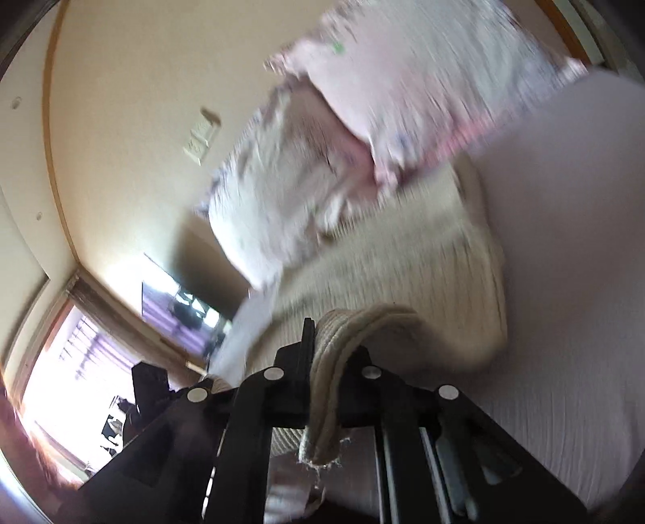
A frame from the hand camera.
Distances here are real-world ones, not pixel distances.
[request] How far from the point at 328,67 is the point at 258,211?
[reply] 34.7cm.
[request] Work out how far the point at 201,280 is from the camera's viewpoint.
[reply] 117.9cm.
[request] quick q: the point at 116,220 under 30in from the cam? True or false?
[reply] False.
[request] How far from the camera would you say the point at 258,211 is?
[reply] 55.0cm.
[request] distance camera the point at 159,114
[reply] 57.6cm.
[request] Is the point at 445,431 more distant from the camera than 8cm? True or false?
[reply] False.
